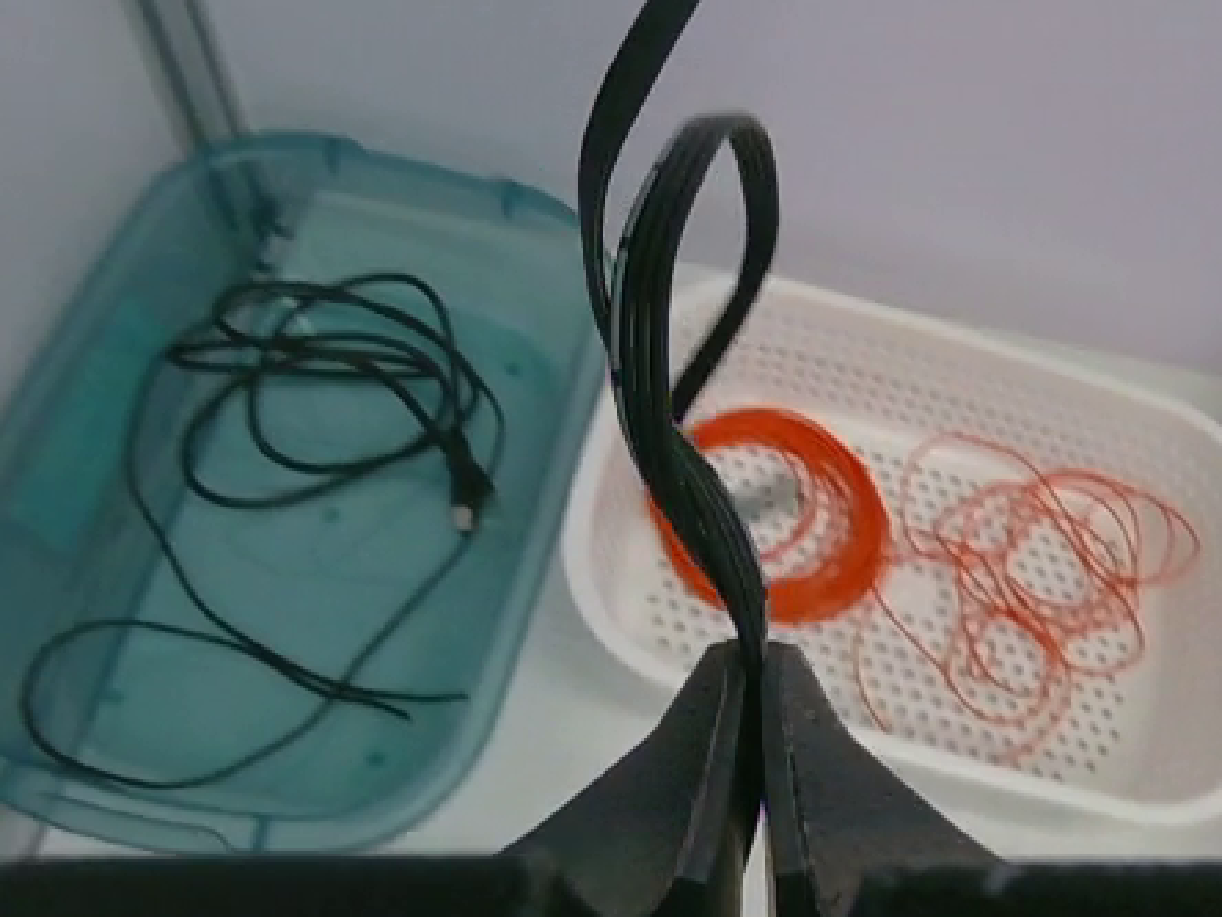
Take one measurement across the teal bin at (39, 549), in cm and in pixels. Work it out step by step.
Real size ~ 25.4 cm
Opposite edges: (7, 411), (535, 587)
Size in pixels = sqrt((535 - 7)**2 + (587 - 411)**2) = 557 px
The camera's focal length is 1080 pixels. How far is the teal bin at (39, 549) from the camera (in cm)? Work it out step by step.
Distance from the camera = focal length * real size / size in pixels = 1080 * 25.4 / 557 = 49.2 cm
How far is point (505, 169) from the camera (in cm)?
62.6
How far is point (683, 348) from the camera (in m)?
0.575
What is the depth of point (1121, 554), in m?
0.634
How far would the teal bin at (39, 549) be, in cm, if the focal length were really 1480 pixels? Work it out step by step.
Distance from the camera = focal length * real size / size in pixels = 1480 * 25.4 / 557 = 67.5 cm
